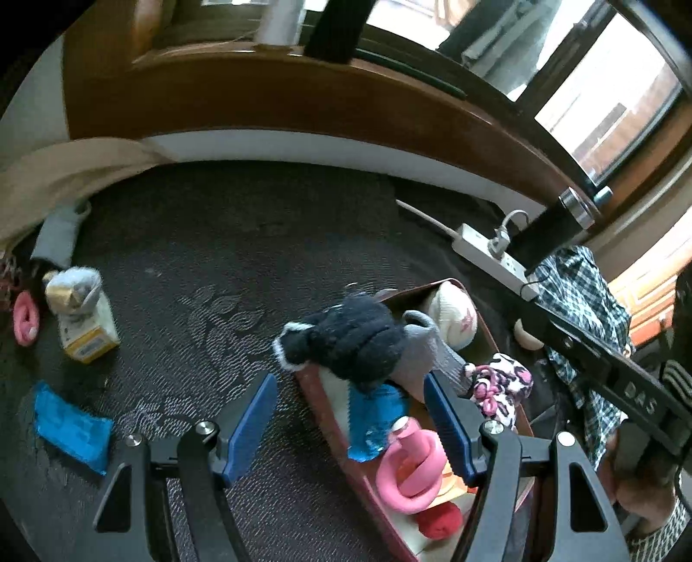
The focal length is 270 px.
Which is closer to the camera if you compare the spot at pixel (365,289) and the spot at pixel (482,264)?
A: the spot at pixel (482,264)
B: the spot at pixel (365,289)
B
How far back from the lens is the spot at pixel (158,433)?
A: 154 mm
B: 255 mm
A
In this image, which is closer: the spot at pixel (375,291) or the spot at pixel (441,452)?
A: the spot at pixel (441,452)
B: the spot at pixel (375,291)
A
